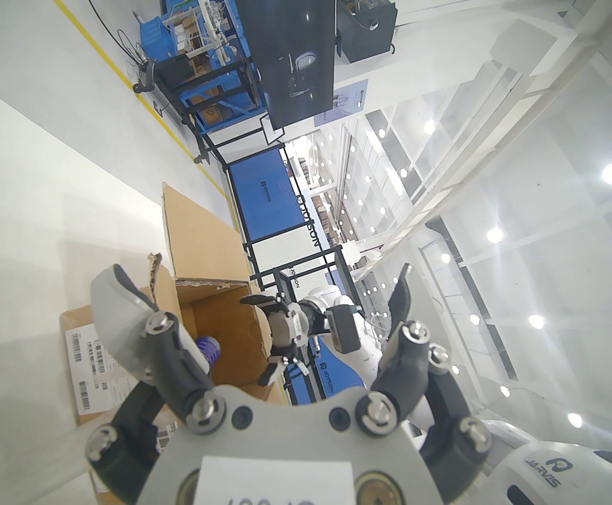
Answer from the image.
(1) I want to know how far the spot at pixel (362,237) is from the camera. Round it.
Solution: 5.47 metres
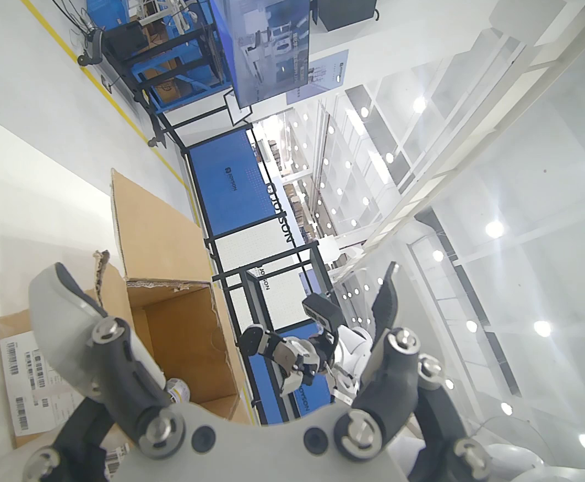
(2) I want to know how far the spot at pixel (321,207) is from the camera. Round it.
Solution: 5.50 metres
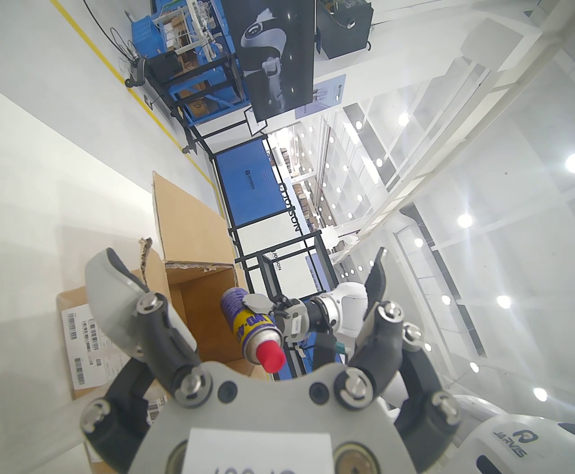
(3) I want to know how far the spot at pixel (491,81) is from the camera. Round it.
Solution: 3.54 metres
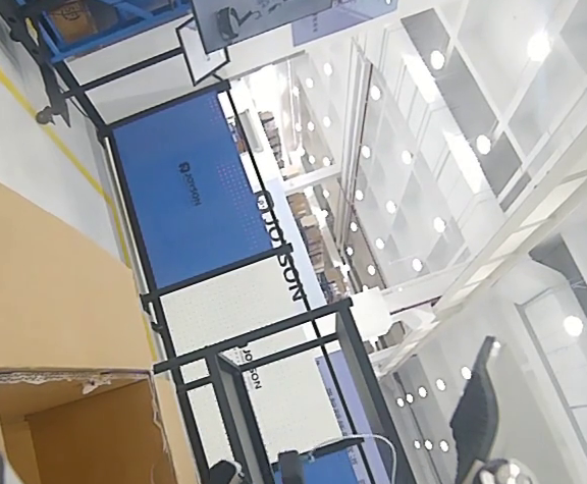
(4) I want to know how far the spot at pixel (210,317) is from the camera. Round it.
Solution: 3.39 metres
